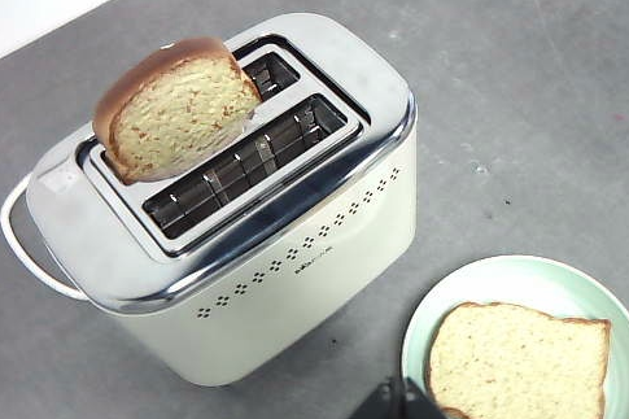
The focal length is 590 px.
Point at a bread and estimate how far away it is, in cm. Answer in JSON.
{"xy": [524, 374], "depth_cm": 48.9}
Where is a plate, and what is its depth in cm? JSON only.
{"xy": [529, 270], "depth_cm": 52.9}
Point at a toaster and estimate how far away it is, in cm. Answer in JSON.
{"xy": [271, 225], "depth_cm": 35.7}
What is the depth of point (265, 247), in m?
0.362
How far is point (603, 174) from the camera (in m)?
0.588
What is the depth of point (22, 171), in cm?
61.6
